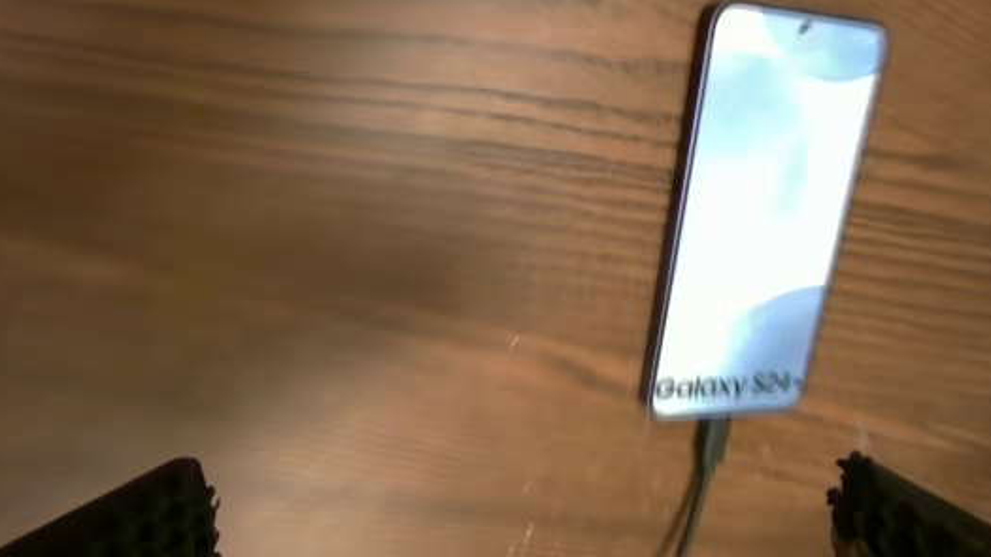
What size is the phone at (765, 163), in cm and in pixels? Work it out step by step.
Physical size ~ 15.6 cm
Opposite edges: (706, 415), (802, 11)
Size in pixels = sqrt((802 - 706)**2 + (415 - 11)**2) = 415 px
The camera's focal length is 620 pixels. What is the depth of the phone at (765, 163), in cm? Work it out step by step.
Depth = focal length * physical size / size in pixels = 620 * 15.6 / 415 = 23.3 cm
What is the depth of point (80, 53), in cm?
16.5
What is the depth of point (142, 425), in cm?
19.9
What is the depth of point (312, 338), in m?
0.207
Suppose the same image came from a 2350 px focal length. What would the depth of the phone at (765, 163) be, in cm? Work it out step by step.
Depth = focal length * physical size / size in pixels = 2350 * 15.6 / 415 = 88.3 cm
